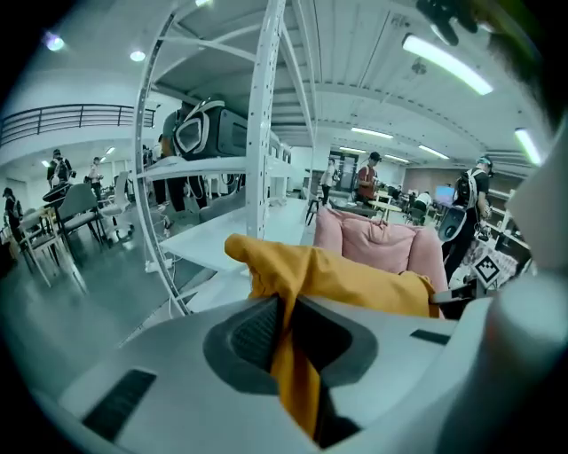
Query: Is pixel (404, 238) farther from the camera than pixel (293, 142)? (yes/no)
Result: no
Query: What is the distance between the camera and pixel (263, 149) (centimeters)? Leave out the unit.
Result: 23.5
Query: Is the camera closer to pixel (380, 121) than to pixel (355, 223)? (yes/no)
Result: no
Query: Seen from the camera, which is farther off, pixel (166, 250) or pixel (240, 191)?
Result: pixel (240, 191)
